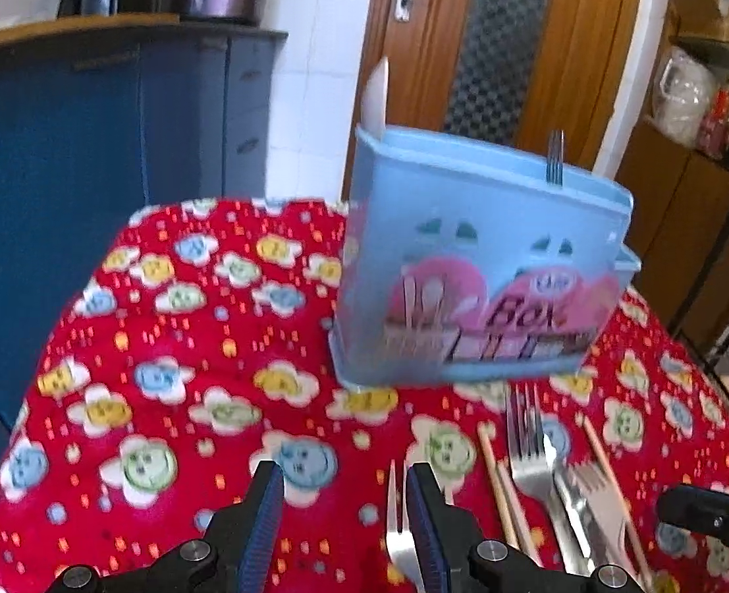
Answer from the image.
From the camera's point of view, is the light blue utensil box at x=481, y=265 or the blue cabinet at x=27, y=180 farther away? Reply in plain English.

the blue cabinet

The red flowered tablecloth at x=172, y=391 further away than the small fork at x=400, y=541? Reply YES or NO.

YES

Depth estimate for pixel x=533, y=283, please. Reply in plain English.

About 20.0 centimetres.

From where this photo was taken, how far away is the white spoon at x=377, y=94? Reply in plain English.

Roughly 18.0 centimetres from the viewpoint.

Pixel x=62, y=537 and pixel x=464, y=483: which of them is farther from the lens? Reply in plain English.

My answer is pixel x=464, y=483.

Let me know how far beyond pixel x=493, y=503 pixel x=479, y=83 sits along the viewing direction. Reply in plain English.

Roughly 101.8 centimetres.

how about pixel x=363, y=199, is it farther than 40 centimetres from the camera
Reply YES or NO.

NO

How far does the camera sit from pixel x=676, y=516? Reply in plain English.

Around 13.7 centimetres.

